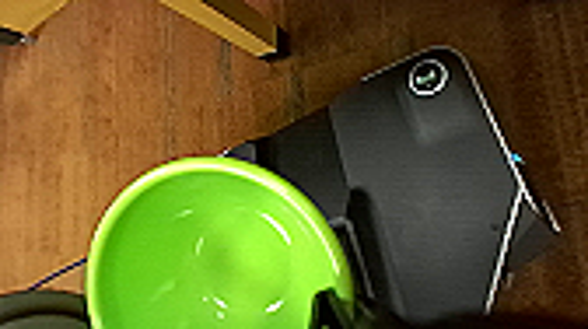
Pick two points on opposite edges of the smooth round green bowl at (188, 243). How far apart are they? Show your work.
True size ≈ 11.7 cm
Opposite edges: (92, 243), (337, 243)
Size in the image = 337 − 92 = 245 px
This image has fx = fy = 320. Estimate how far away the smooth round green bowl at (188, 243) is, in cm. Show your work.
Depth = focal length × true size ÷ size in the image = 320 × 11.7 ÷ 245 = 15.3 cm
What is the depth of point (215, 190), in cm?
16.1
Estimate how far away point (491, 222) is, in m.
0.404
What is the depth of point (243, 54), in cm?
106.3
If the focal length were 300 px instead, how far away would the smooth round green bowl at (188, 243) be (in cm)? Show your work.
Depth = focal length × true size ÷ size in the image = 300 × 11.7 ÷ 245 = 14.3 cm
